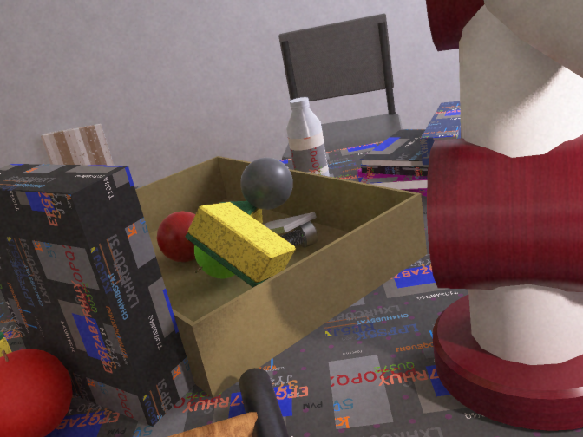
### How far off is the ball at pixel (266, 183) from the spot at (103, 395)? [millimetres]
312 mm.

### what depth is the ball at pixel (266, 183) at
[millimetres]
694 mm.

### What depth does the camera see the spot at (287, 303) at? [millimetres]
528 mm.

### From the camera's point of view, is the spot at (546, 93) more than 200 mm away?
Yes.

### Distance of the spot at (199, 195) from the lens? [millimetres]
909 mm.

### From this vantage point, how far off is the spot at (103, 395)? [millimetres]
495 mm.

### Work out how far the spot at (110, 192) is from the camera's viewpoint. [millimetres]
418 mm.

